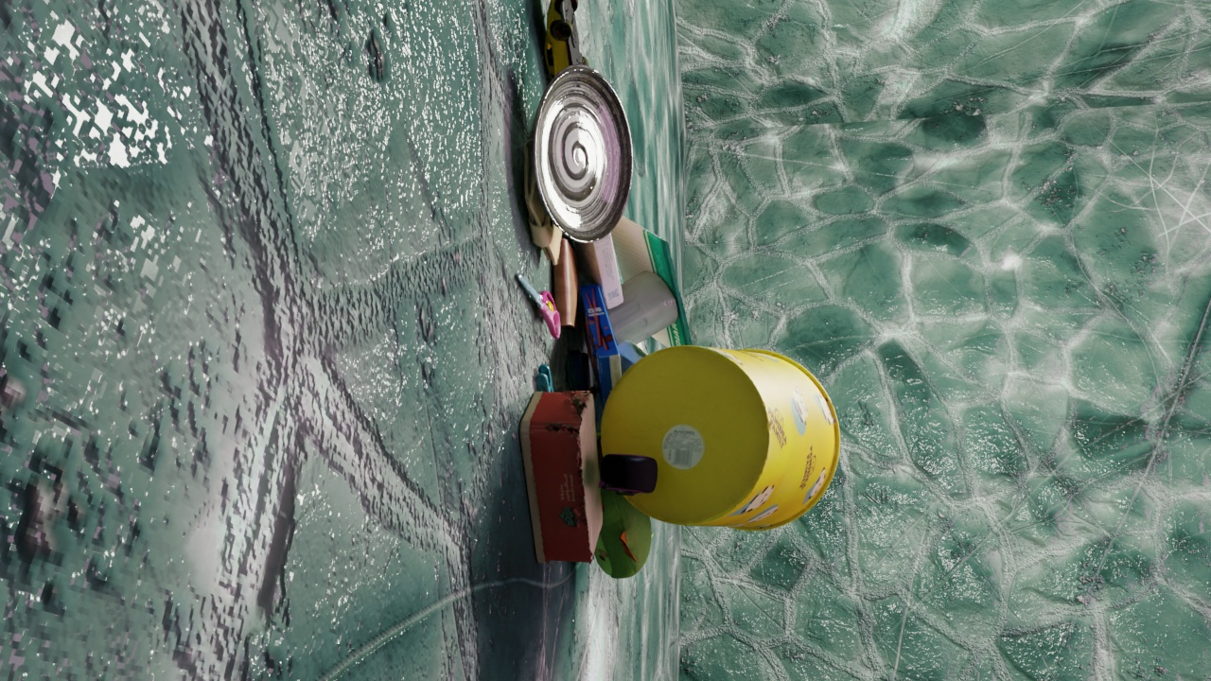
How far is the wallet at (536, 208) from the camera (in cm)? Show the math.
Edges: (527, 142), (555, 265)
True size ≈ 13.1 cm
Size in the image = √((555 − 527)² + (265 − 142)²) = 126 px
Focal length ≈ 870 px
Distance from the camera = focal length × true size / size in the image = 870 × 13.1 / 126 = 90.5 cm
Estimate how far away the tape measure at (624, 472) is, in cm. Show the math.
Edges: (599, 472), (658, 472)
True size ≈ 5.8 cm
Size in the image = 658 − 599 = 59 px
Distance from the camera = focal length × true size / size in the image = 870 × 5.8 / 59 = 85.5 cm
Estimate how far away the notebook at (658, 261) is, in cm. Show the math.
Edges: (632, 220), (661, 346)
True size ≈ 18.1 cm
Size in the image = √((661 − 632)² + (346 − 220)²) = 129 px
Distance from the camera = focal length × true size / size in the image = 870 × 18.1 / 129 = 122.1 cm
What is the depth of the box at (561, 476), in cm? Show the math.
Edges: (554, 391), (567, 562)
True size ≈ 17.6 cm
Size in the image = √((567 − 554)² + (562 − 391)²) = 171 px
Distance from the camera = focal length × true size / size in the image = 870 × 17.6 / 171 = 89.5 cm
